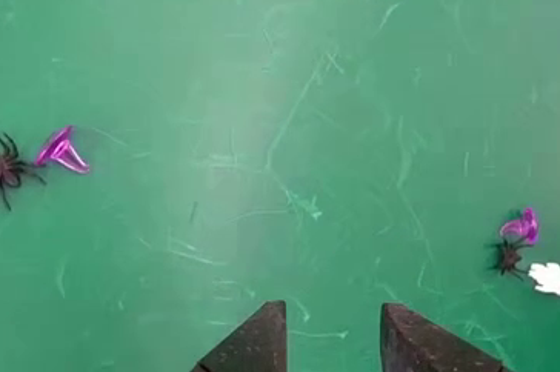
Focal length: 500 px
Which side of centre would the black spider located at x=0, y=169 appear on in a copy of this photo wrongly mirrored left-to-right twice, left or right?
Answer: left
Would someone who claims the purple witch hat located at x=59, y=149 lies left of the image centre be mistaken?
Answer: no
